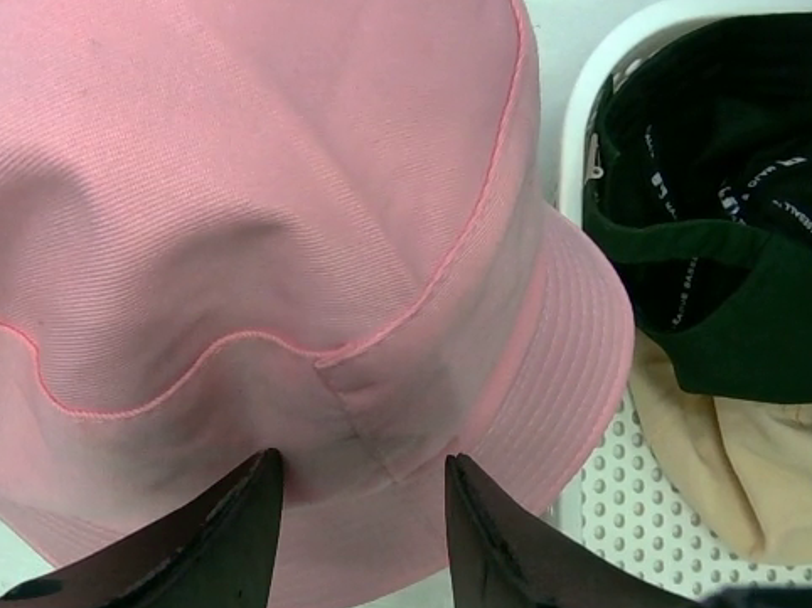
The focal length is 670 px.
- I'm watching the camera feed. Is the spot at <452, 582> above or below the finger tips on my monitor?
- In the camera image, the spot at <452, 582> is below the finger tips.
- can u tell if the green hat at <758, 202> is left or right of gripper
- From what I can see, right.
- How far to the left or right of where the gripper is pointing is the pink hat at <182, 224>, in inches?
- 0.9 inches left or so.
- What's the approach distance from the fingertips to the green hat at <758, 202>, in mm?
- 163 millimetres from the fingertips.
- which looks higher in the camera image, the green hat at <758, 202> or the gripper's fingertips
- The green hat at <758, 202> is higher in the camera image.
